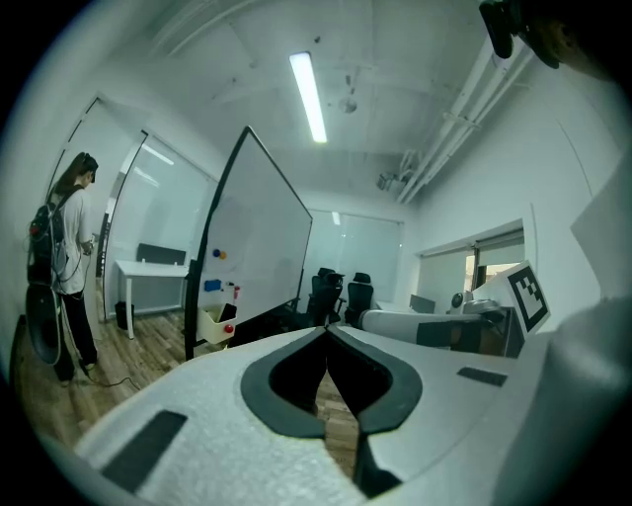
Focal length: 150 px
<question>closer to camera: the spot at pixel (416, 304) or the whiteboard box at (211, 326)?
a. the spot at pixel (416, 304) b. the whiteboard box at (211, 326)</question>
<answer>b</answer>
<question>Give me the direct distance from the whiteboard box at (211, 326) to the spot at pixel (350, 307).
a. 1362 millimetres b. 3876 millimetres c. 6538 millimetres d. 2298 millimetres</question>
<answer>d</answer>
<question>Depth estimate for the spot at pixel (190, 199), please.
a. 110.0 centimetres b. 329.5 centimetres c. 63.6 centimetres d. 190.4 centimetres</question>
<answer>d</answer>
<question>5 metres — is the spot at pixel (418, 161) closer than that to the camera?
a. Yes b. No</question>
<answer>a</answer>
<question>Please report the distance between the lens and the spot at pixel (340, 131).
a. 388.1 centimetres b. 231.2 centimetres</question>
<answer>b</answer>
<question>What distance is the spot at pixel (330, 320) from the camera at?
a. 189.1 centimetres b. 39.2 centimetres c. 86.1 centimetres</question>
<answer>a</answer>
